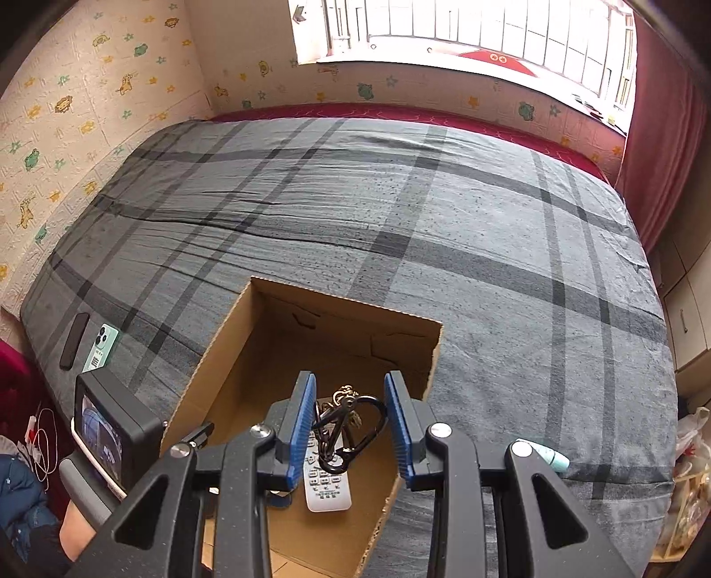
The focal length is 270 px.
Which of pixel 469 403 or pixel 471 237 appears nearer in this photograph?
pixel 469 403

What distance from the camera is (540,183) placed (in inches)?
20.39

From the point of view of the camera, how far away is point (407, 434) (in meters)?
0.077

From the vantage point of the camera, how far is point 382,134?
659mm

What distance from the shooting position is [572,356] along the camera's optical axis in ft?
1.011

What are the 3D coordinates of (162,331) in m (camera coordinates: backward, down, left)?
(-0.395, 0.039, 0.326)

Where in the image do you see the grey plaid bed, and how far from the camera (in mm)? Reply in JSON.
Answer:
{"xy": [400, 231], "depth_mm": 462}

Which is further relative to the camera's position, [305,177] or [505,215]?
[305,177]

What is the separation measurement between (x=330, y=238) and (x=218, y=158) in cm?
60.1

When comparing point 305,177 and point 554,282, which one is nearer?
point 554,282

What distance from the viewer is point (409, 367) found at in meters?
0.323

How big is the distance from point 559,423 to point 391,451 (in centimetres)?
23.2

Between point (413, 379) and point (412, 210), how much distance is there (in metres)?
0.323

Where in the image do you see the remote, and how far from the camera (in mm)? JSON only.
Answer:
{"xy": [327, 487], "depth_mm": 242}

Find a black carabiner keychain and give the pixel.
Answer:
[349,429]

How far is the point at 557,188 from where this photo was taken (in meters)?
0.509

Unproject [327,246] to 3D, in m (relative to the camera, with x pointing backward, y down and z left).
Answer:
(-0.461, -0.107, 0.039)

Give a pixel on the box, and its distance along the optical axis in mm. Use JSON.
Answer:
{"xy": [249, 356], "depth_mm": 322}

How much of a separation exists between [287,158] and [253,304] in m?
0.535

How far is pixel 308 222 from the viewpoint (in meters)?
0.507

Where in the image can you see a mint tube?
[545, 454]

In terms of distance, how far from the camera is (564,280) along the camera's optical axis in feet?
1.243
